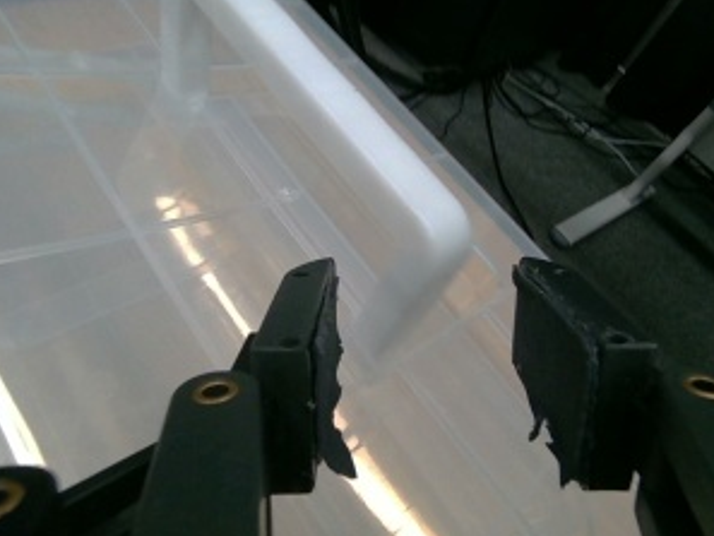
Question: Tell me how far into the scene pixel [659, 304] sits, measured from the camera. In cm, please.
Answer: 141.5 centimetres

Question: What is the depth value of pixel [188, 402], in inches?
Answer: 2.6 inches

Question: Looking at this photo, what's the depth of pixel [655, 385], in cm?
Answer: 6.9 centimetres

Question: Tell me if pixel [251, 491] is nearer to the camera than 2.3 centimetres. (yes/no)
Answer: no

